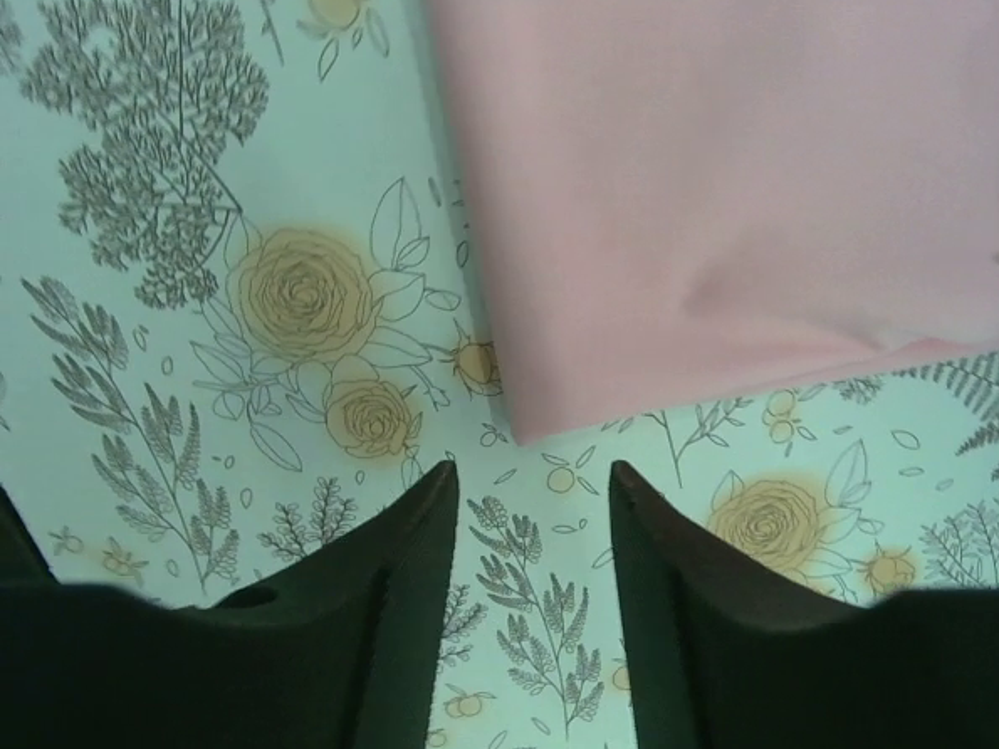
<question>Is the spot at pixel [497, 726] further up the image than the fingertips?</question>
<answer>No</answer>
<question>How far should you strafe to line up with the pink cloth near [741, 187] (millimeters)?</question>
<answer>Right 60 mm</answer>
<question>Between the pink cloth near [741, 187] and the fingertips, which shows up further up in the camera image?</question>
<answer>The pink cloth near [741, 187]</answer>
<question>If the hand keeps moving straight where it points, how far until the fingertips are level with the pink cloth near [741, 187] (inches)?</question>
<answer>Approximately 3.4 in</answer>
